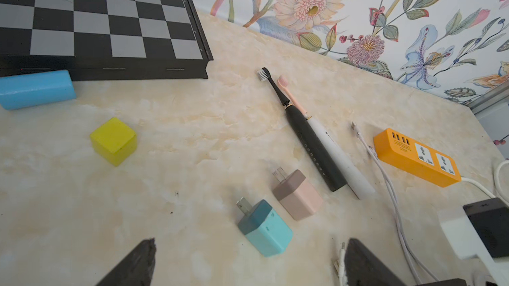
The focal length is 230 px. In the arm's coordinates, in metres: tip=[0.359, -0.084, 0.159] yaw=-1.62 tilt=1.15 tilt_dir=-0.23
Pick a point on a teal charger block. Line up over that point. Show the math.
Teal charger block: pixel (264, 228)
Where the gripper would land: (191, 282)
Error right in the image ≈ 0.055 m
Error up in the image ≈ 0.039 m
Image right, in the arm's axes = (cos(yaw), sin(yaw)) = (cos(-1.62), sin(-1.62)) = (-0.049, -0.999)
Image up, in the arm's axes = (-sin(yaw), cos(yaw)) = (0.999, -0.049)
Move = error right × image right + error up × image up = 0.055 × (-0.049, -0.999) + 0.039 × (0.999, -0.049) = (0.036, -0.057) m
New position = tip + move = (0.359, -0.084) + (0.036, -0.057) = (0.395, -0.141) m
Distance to move = √(0.036² + (-0.057)²) = 0.067 m
Already lined up (within 0.02 m)? 0.067 ≥ 0.02, so no
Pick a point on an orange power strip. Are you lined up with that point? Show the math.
Orange power strip: pixel (405, 153)
Where the gripper would land: (191, 282)
Error right in the image ≈ 0.326 m
Error up in the image ≈ 0.175 m
Image right, in the arm's axes = (cos(yaw), sin(yaw)) = (cos(-1.62), sin(-1.62)) = (-0.049, -0.999)
Image up, in the arm's axes = (-sin(yaw), cos(yaw)) = (0.999, -0.049)
Move = error right × image right + error up × image up = 0.326 × (-0.049, -0.999) + 0.175 × (0.999, -0.049) = (0.159, -0.334) m
New position = tip + move = (0.359, -0.084) + (0.159, -0.334) = (0.518, -0.418) m
Distance to move = √(0.159² + (-0.334)²) = 0.370 m
Lined up (within 0.02 m)? 0.370 ≥ 0.02, so no
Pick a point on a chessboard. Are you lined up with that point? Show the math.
Chessboard: pixel (22, 16)
Where the gripper would land: (191, 282)
Error right in the image ≈ -0.220 m
Error up in the image ≈ 0.217 m
Image right, in the arm's axes = (cos(yaw), sin(yaw)) = (cos(-1.62), sin(-1.62)) = (-0.049, -0.999)
Image up, in the arm's axes = (-sin(yaw), cos(yaw)) = (0.999, -0.049)
Move = error right × image right + error up × image up = -0.220 × (-0.049, -0.999) + 0.217 × (0.999, -0.049) = (0.228, 0.209) m
New position = tip + move = (0.359, -0.084) + (0.228, 0.209) = (0.587, 0.125) m
Distance to move = √(0.228² + 0.209²) = 0.309 m
Lined up (within 0.02 m)? 0.309 ≥ 0.02, so no
